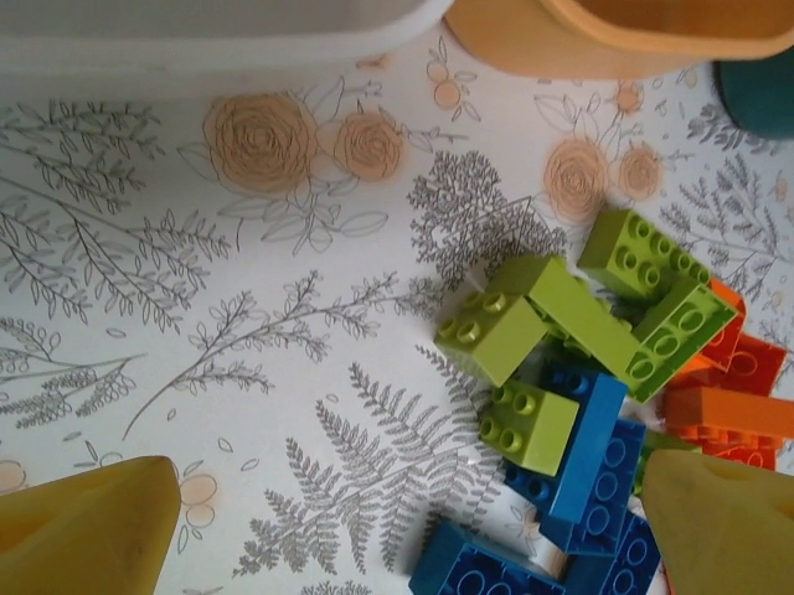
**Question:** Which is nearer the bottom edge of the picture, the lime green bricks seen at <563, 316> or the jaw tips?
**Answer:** The jaw tips are closer to the bottom edge than the lime green bricks seen at <563, 316>.

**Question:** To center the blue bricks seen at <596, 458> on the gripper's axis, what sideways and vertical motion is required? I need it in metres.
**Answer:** To center the blue bricks seen at <596, 458> on the tool axis, the gripper moves 0.081 m to the right and 0.079 m down.

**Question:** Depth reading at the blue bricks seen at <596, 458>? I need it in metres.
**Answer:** The estimated depth of the blue bricks seen at <596, 458> from the camera is 0.206 m.

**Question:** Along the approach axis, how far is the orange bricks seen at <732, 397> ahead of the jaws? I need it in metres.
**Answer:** The forward offset of the orange bricks seen at <732, 397> from the gripper's fingertips along the approach axis is 0.121 m.

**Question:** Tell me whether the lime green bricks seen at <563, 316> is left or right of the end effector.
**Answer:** Measured against the claw, the lime green bricks seen at <563, 316> lie right.

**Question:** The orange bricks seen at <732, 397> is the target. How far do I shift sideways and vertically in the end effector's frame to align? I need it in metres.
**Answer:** The alignment correction needed for the orange bricks seen at <732, 397> in the end effector's frame is 0.160 m to the right and 0.074 m down.

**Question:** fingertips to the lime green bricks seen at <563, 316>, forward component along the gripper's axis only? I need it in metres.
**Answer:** In the pointing direction, the distance still to close between the jaws and the lime green bricks seen at <563, 316> is 0.102 m.

